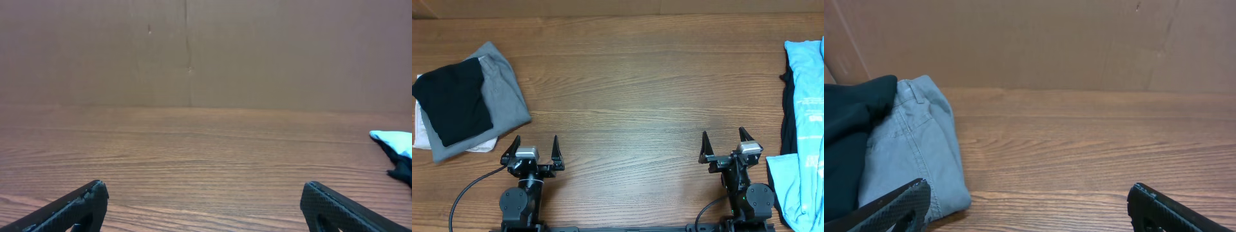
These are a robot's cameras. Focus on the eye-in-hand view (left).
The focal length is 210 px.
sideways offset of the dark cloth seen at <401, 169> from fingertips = 34 cm to the right
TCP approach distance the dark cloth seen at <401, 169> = 22 cm
